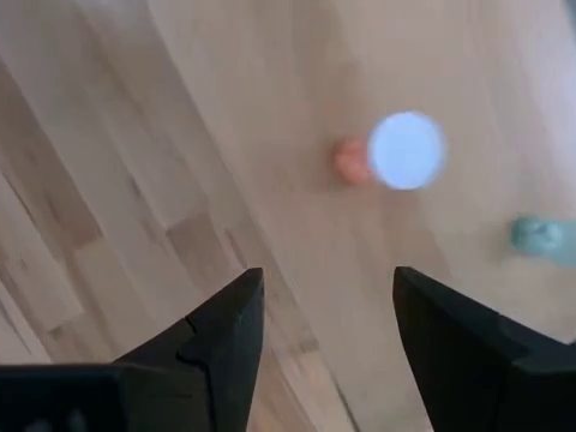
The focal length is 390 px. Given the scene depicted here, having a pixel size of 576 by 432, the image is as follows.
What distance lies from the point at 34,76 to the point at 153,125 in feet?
0.311

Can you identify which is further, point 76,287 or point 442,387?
point 76,287

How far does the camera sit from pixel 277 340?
348 mm

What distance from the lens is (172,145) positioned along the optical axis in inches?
12.60

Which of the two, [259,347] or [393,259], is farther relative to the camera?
[393,259]

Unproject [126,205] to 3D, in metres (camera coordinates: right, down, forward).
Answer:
(-0.132, -0.008, 0.320)

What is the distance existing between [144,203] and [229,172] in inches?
6.45

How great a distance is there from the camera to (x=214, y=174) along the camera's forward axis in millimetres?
326

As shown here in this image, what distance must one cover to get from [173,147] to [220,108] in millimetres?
152

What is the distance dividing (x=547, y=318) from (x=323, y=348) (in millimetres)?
129

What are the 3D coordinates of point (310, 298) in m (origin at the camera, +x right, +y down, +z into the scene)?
(0.011, 0.041, 0.195)

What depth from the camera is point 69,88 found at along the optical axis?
307 millimetres

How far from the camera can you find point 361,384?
0.203 m

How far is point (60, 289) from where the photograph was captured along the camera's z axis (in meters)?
0.320

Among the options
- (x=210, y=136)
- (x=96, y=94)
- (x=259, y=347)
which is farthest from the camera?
(x=96, y=94)

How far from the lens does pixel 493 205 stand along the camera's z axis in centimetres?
20.1

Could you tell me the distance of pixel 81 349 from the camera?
327mm

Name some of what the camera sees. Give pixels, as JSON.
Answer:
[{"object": "shelved pink bottle", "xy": [393, 153]}]
